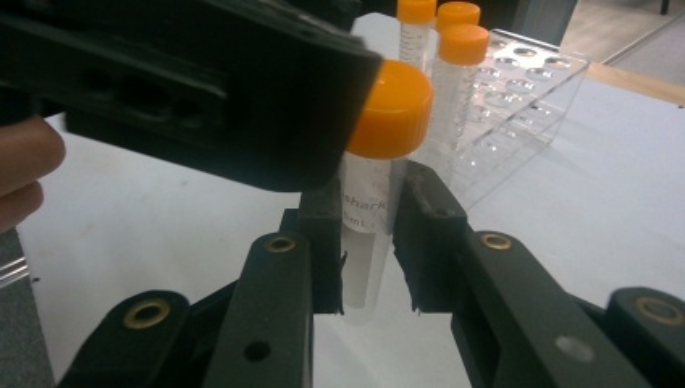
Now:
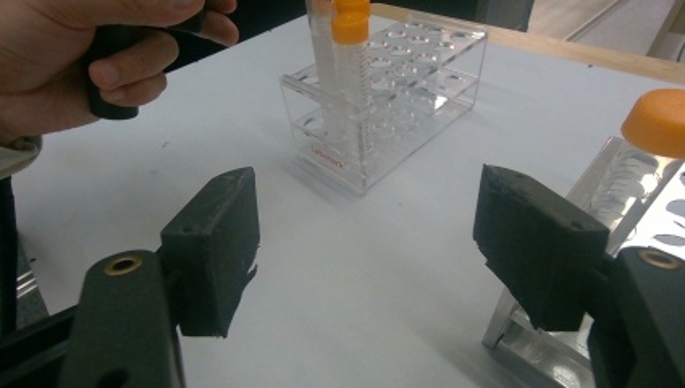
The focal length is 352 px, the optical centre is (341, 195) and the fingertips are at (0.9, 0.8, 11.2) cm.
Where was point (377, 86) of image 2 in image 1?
[471, 115]
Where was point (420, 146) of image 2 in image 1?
[496, 184]
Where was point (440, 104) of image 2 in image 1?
[521, 138]
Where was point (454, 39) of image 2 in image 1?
[549, 65]
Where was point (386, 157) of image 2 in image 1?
[462, 196]
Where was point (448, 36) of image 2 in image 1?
[539, 60]
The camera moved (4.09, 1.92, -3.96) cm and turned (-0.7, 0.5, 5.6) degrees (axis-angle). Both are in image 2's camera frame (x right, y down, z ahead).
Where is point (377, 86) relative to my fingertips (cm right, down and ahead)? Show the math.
In image 1: (471, 115)
Lens distortion: small
With the camera's turn undone = (471, 115) rotated by (0.7, -0.5, -5.6) degrees = (459, 99)
Shift in x = 459 - 377 = 82 px
Pixels from centre = 459 - 341 = 118 px
Depth = (focal length × move right - pixels from centre × move ahead) / shift = (352 × 4.09 - 118 × (-3.96)) / 82 = (1439.68 - (-467.28)) / 82 = 1906.96 / 82 = 23.3 cm
Right of the camera = (x - centre x) × depth / focal length = (377 - 341) × 23.3 / 352 = 2.4 cm
Down from the camera = (y - centre y) × depth / focal length = (86 - 195) × 23.3 / 352 = -7.2 cm
From the fingertips = (right, down, depth) - fingertips = (2.4, -7.2, 23.3) - (0.9, 0.8, 11.2) = (1.5, -8.0, 12.1) cm
Is that point where the fingertips would close? no
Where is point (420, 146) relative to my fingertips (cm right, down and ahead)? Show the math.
In image 1: (496, 184)
Lens distortion: small
With the camera's turn undone = (496, 184) rotated by (0.7, -0.5, -5.6) degrees = (490, 165)
Shift in x = 490 - 420 = 70 px
Pixels from centre = 490 - 341 = 149 px
Depth = (focal length × move right - pixels from centre × move ahead) / shift = (352 × 4.09 - 149 × (-3.96)) / 70 = (1439.68 - (-590.04)) / 70 = 2029.72 / 70 = 29.0 cm
Right of the camera = (x - centre x) × depth / focal length = (420 - 341) × 29.0 / 352 = 6.5 cm
Down from the camera = (y - centre y) × depth / focal length = (146 - 195) × 29.0 / 352 = -4.0 cm
From the fingertips = (right, down, depth) - fingertips = (6.5, -4.0, 29.0) - (0.9, 0.8, 11.2) = (5.6, -4.8, 17.8) cm
Is that point where the fingertips would close? no
